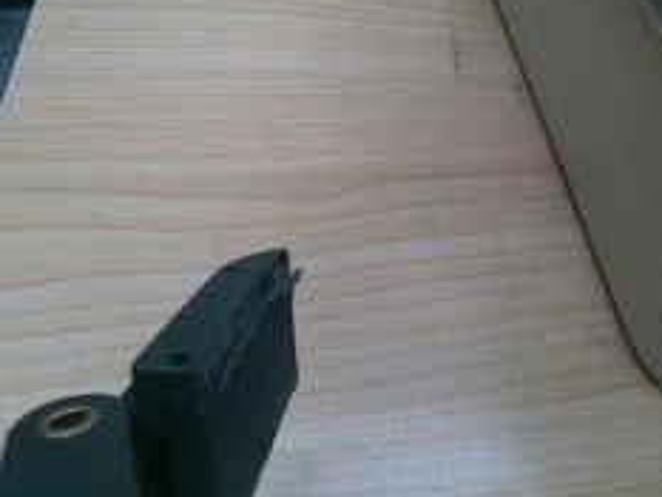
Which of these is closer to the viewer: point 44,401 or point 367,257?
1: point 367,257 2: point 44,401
2
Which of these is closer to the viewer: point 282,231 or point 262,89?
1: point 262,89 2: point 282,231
2
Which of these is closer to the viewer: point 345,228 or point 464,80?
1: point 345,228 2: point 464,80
1
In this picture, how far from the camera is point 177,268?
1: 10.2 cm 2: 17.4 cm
2
